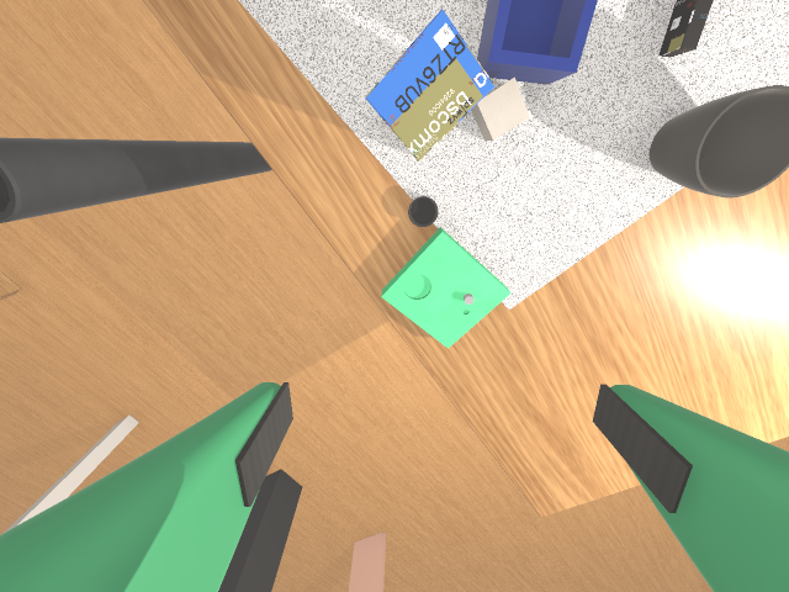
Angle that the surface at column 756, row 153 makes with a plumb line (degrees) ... 8 deg
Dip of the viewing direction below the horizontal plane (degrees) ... 65 deg
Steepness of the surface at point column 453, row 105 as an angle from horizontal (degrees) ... 0 deg
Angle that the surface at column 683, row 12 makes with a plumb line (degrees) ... 0 deg
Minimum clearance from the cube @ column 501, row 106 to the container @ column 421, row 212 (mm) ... 78 millimeters
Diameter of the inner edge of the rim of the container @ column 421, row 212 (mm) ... 30 millimeters
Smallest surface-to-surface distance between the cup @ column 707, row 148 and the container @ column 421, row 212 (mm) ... 219 millimeters
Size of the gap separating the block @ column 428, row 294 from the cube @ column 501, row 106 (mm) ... 100 millimeters
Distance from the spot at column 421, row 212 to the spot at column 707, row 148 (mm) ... 300 millimeters
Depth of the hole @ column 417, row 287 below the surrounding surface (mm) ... 4 millimeters
